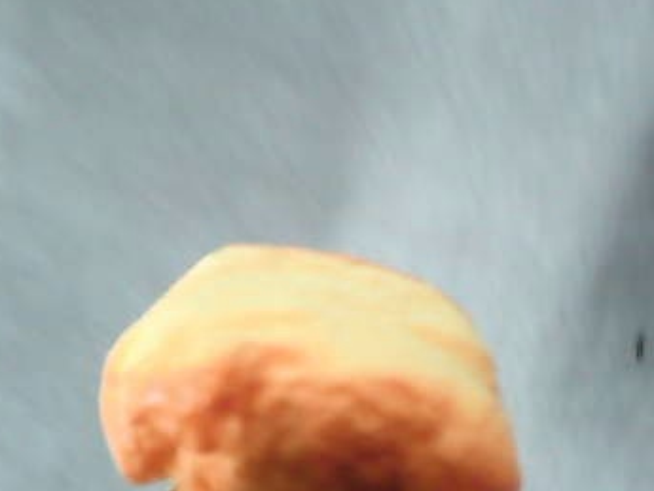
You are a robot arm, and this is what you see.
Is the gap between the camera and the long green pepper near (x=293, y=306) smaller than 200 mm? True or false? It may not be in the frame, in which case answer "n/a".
n/a
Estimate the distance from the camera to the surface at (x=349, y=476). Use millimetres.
79 mm.
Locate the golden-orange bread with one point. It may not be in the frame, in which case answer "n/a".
(x=309, y=416)
